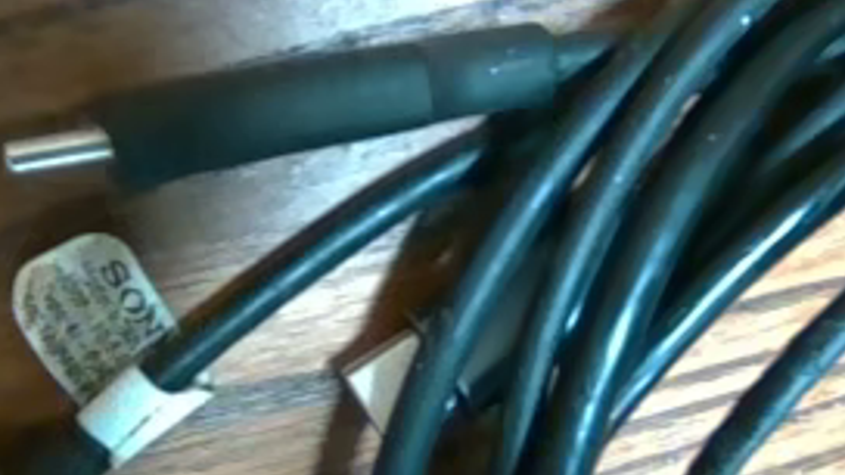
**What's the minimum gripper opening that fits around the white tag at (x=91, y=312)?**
The white tag at (x=91, y=312) has a width of 0.4 inches.

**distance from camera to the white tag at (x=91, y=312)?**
The distance from the camera to the white tag at (x=91, y=312) is 3.1 inches.

